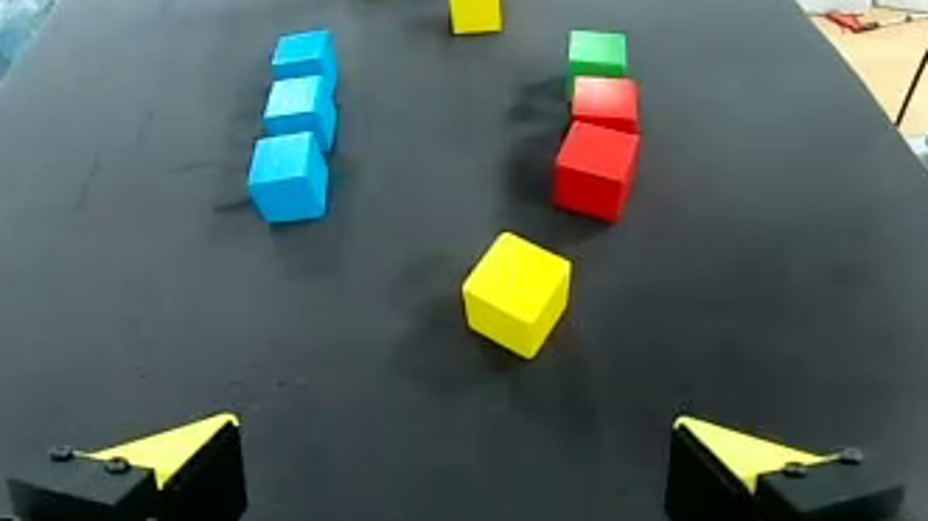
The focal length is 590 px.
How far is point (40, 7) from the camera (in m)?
1.585
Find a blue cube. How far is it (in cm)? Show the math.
Location: (287, 177)
Edge pixels: (288, 135), (288, 222)
Apparent size = 222 - 135 = 87 px
Physical size ≈ 4.2 cm
Distance = focal length × physical size / apparent size = 590 × 4.2 / 87 = 28.5 cm
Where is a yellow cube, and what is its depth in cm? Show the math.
Location: (517, 295)
Edge pixels: (491, 340), (540, 249)
Apparent size = √((540 - 491)² + (340 - 249)²) = 103 px
Physical size ≈ 4.0 cm
Distance = focal length × physical size / apparent size = 590 × 4.0 / 103 = 22.9 cm
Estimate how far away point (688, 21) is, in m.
0.363
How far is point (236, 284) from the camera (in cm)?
26.3
